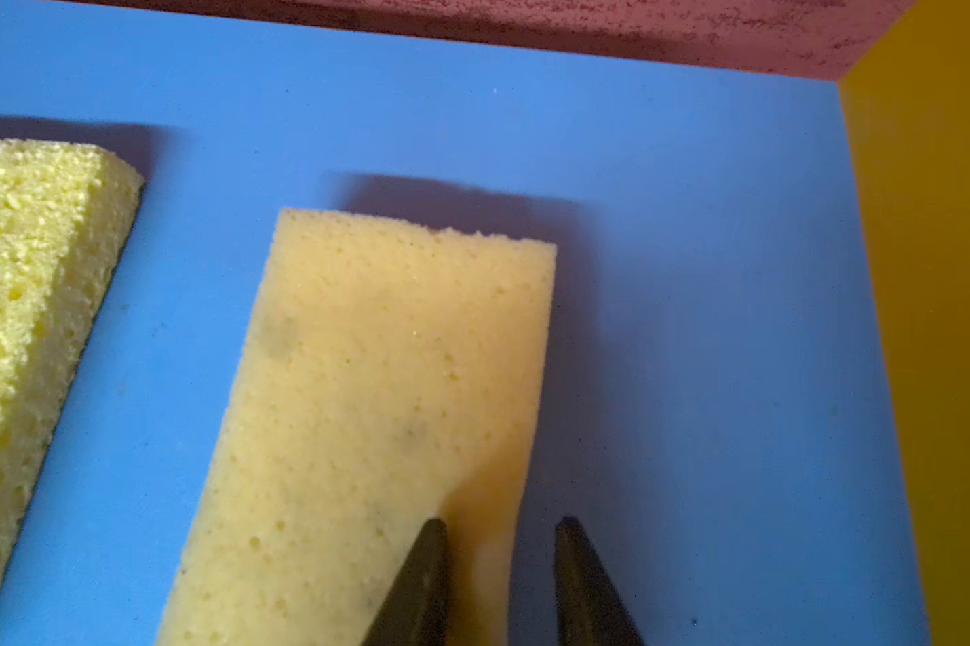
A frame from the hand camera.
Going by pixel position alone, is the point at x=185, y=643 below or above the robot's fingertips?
below
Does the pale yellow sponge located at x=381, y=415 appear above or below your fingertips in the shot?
above
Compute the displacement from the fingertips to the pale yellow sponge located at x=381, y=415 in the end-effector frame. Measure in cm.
left: 2.2 centimeters, up: 2.2 centimeters, forward: 1.3 centimeters
